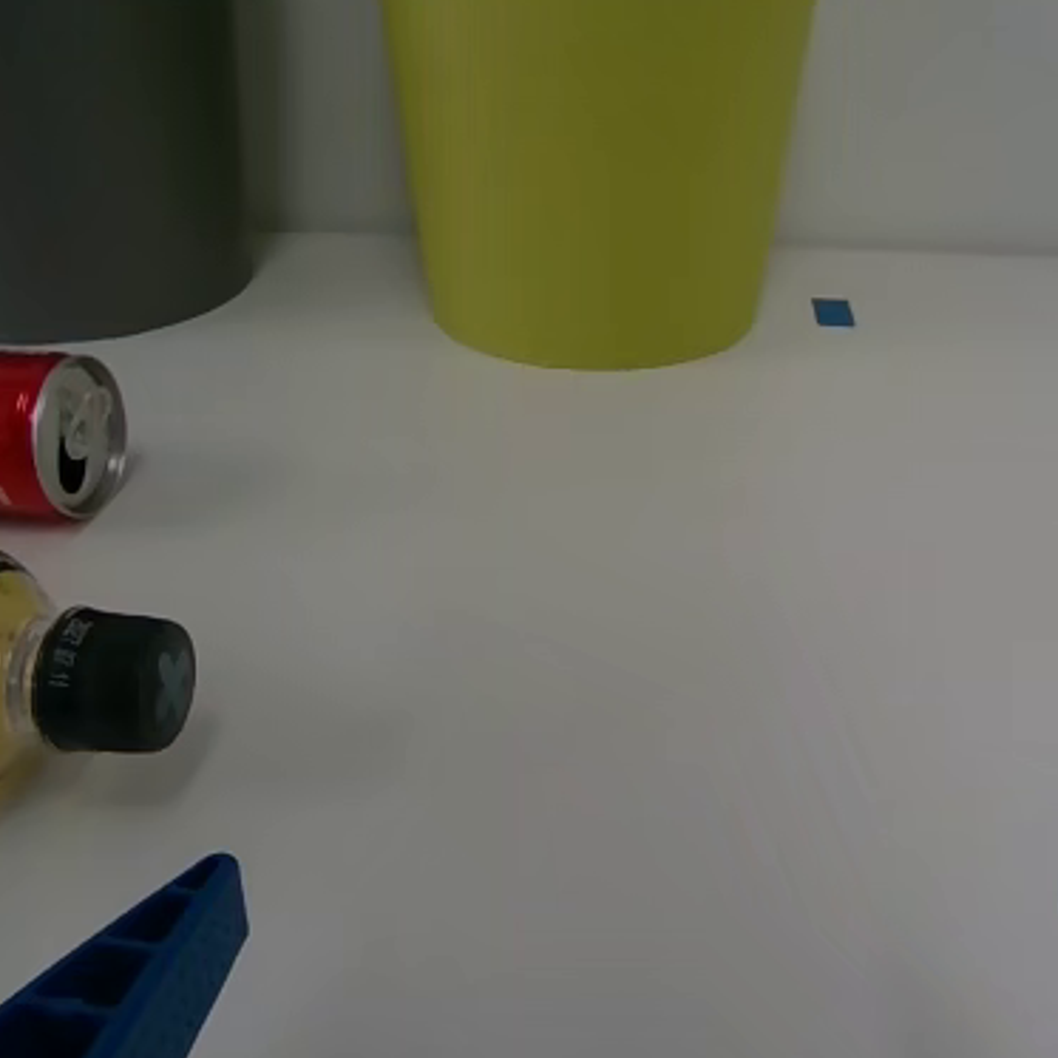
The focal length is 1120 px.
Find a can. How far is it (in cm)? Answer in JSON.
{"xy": [58, 432], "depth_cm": 34.7}
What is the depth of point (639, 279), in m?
0.463
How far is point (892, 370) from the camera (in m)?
0.499
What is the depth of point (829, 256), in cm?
63.4
